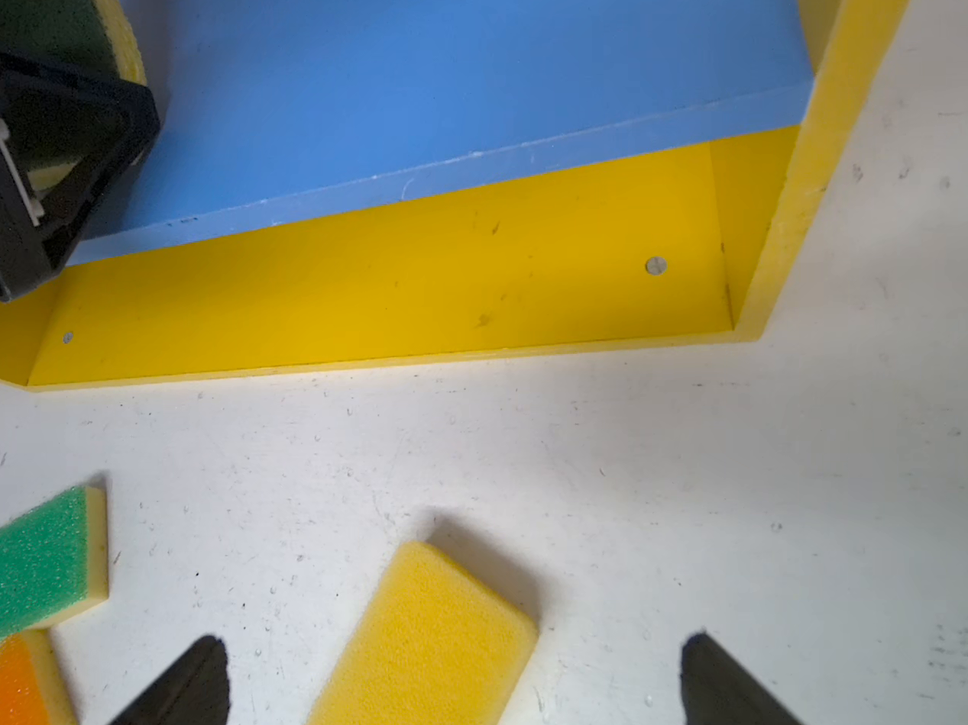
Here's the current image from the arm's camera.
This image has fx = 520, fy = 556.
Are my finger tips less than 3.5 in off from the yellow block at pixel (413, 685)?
no
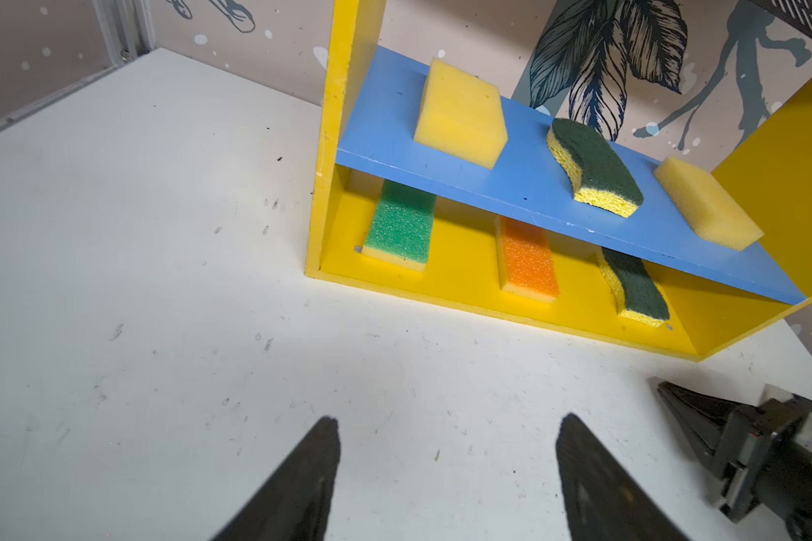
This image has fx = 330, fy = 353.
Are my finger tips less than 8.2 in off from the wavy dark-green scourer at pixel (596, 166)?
no
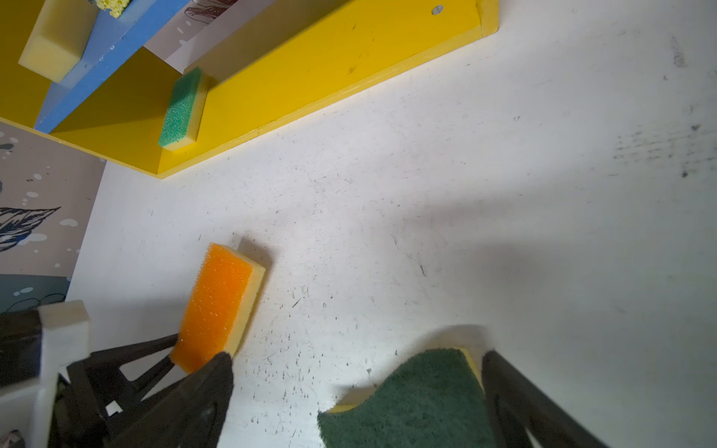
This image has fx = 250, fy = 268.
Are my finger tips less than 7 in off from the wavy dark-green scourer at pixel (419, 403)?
yes
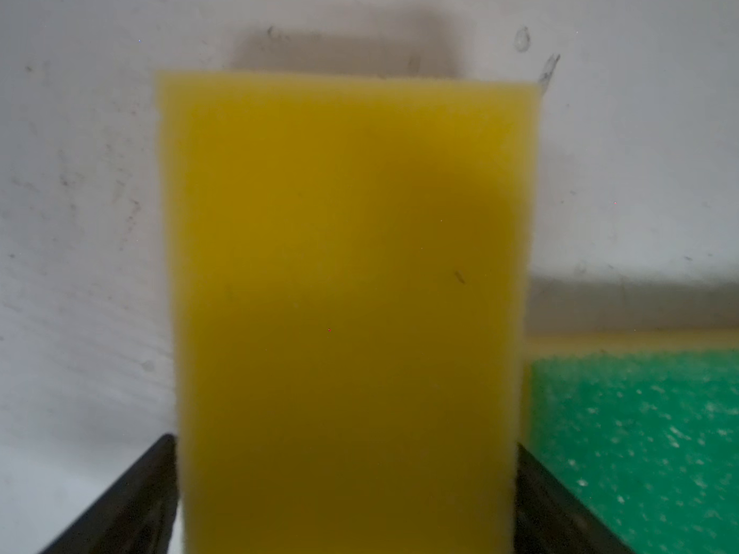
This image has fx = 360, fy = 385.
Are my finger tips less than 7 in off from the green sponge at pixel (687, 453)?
yes
